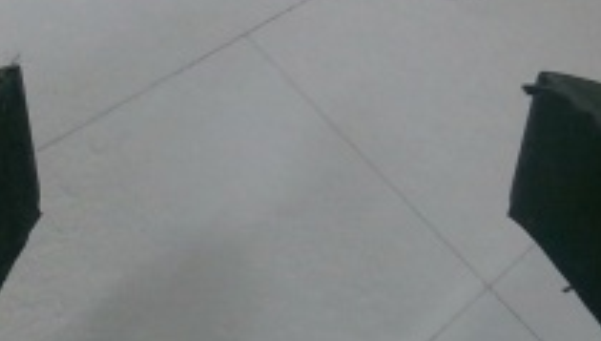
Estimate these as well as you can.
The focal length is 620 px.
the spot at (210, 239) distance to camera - 5.8 inches
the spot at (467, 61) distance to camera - 7.3 inches
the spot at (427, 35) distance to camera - 7.3 inches
